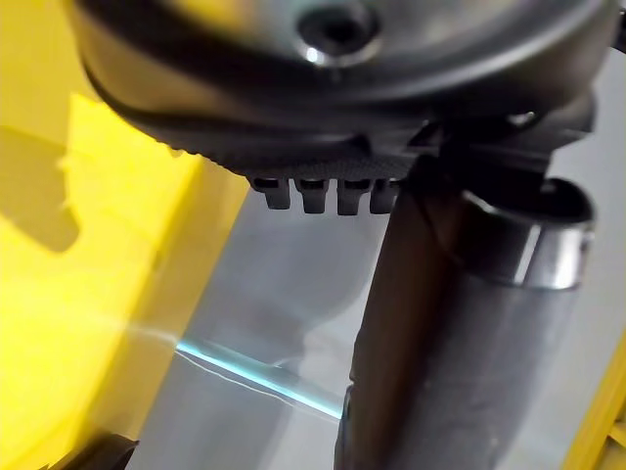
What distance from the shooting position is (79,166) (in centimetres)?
13.3

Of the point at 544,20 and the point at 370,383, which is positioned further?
the point at 370,383

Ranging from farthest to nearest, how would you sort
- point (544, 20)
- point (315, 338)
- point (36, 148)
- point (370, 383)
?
point (315, 338) > point (36, 148) > point (370, 383) > point (544, 20)

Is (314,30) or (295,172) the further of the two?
(295,172)

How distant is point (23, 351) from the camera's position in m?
0.15

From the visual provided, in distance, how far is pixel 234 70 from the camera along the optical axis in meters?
0.04

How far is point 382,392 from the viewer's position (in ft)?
0.20

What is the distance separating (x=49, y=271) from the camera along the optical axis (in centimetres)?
14.2

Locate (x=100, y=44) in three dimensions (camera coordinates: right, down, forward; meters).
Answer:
(-0.034, -0.032, 0.043)

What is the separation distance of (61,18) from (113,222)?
10.7cm

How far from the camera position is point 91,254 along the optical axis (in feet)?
0.55

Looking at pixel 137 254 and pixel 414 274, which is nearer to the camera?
pixel 414 274

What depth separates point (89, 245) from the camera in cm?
16.2

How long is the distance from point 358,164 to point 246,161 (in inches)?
1.05

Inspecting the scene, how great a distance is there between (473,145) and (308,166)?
0.125 feet

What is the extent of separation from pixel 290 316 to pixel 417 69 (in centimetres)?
78.0

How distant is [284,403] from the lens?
2.683 feet

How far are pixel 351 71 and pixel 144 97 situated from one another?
0.114 ft

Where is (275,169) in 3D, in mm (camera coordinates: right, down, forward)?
(-14, -22, 77)

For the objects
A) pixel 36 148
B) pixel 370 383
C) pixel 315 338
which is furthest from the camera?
pixel 315 338

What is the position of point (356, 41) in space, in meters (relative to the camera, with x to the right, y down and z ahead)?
(0.004, -0.030, 0.041)

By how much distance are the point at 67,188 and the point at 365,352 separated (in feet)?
0.49

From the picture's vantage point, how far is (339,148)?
0.06m
